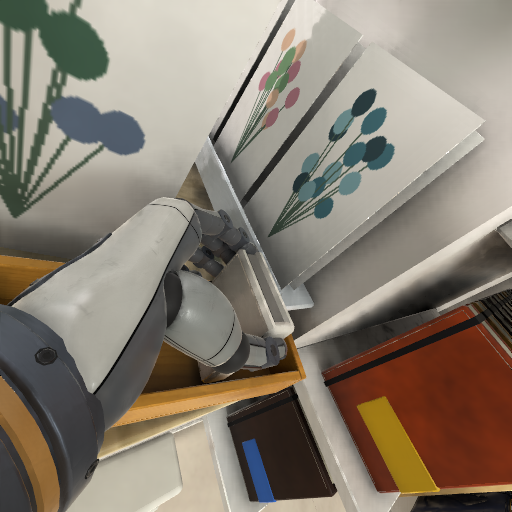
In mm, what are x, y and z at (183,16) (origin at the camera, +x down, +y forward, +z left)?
(-117, 124, 35)

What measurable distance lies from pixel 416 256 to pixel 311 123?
144mm

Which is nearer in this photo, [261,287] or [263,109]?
[261,287]

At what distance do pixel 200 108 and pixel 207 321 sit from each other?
0.13 m

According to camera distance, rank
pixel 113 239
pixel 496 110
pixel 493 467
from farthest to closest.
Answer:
pixel 493 467, pixel 496 110, pixel 113 239

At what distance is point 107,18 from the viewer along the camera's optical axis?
11.9 cm

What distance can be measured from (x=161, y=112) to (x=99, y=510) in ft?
1.30

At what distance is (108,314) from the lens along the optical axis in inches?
2.77

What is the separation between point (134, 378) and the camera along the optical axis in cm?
7.4

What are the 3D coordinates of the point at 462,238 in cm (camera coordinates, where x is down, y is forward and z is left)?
(-1.3, 19.5, -15.8)

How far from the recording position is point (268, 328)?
0.535ft

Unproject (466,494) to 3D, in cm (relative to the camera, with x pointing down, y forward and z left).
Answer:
(97.5, 104.2, -86.1)

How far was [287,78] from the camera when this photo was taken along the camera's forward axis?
24.7 centimetres

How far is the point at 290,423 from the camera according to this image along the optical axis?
1.299 ft

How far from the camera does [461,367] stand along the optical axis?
0.813 feet

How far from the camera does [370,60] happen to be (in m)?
0.19

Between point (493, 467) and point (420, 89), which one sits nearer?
point (420, 89)

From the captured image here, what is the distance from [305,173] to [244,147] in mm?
102

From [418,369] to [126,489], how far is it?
35.9cm

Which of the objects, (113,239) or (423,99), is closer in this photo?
(113,239)

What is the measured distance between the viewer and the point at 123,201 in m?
0.20

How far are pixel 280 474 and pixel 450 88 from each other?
20.99 inches

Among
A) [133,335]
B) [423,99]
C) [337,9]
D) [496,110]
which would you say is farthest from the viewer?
[337,9]
